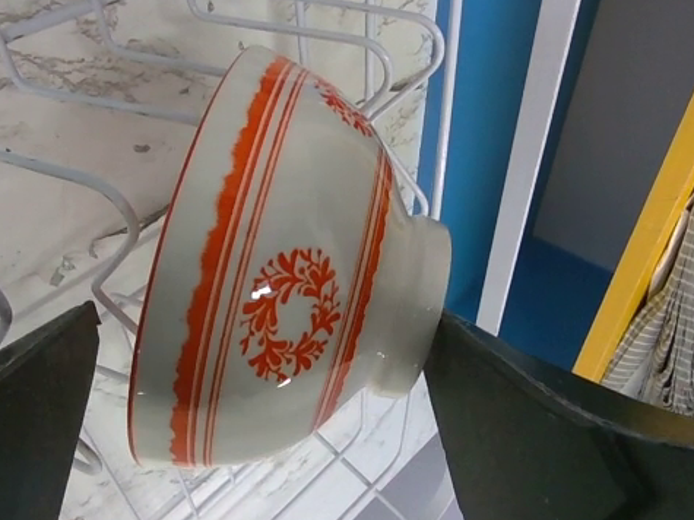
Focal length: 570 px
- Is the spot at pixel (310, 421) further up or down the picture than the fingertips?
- down
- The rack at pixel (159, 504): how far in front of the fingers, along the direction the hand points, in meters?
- 0.022 m
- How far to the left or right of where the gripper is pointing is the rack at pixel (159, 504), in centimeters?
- left by 6.1 cm
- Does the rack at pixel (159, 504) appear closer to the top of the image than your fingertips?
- no
